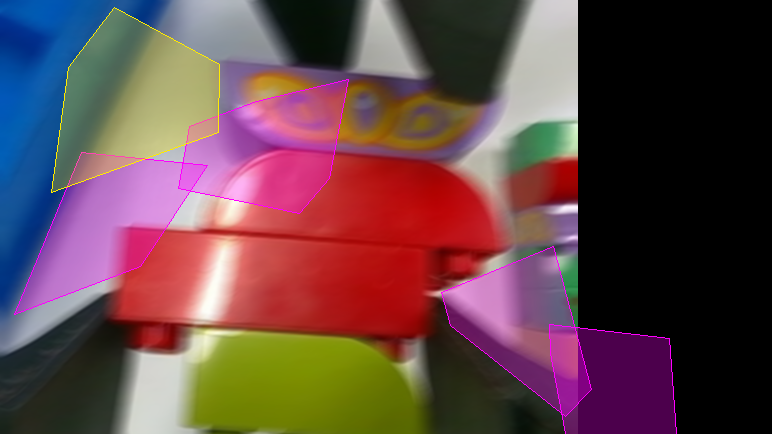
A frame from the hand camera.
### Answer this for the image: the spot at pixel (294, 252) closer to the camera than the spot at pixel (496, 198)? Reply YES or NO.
YES

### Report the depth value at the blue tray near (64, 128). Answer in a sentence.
Seen from the camera, the blue tray near (64, 128) lies at a depth of 0.30 metres.

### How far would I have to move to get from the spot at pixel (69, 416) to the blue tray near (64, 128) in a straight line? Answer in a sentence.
A string stretched from the spot at pixel (69, 416) to the blue tray near (64, 128) would measure 0.22 metres.

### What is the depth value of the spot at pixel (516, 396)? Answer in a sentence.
The camera depth at the spot at pixel (516, 396) is 0.09 metres.

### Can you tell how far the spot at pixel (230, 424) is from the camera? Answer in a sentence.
From where the picture was taken, the spot at pixel (230, 424) is about 0.12 metres away.

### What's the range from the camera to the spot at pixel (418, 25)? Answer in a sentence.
Seen from the camera, the spot at pixel (418, 25) lies at a depth of 0.11 metres.

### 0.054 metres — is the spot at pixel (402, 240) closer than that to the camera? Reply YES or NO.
NO

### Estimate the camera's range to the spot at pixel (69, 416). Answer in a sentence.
In this image, the depth of the spot at pixel (69, 416) is roughly 0.11 metres.

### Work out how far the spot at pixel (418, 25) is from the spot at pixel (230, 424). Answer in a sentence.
The segment joining the spot at pixel (418, 25) and the spot at pixel (230, 424) has a length of 0.08 metres.

